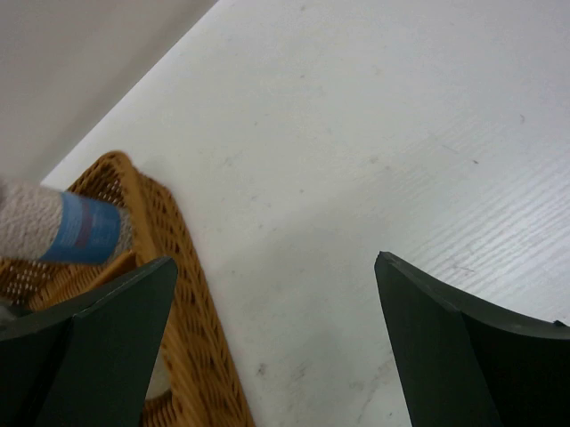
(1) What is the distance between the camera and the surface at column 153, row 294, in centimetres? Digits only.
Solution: 12.4
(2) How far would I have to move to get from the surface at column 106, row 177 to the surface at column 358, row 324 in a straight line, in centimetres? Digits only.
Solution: 27.7
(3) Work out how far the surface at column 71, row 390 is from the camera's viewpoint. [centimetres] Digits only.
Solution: 7.7
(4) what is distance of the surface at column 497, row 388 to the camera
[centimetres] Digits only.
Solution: 6.3
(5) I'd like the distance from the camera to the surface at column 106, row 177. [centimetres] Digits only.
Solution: 34.5
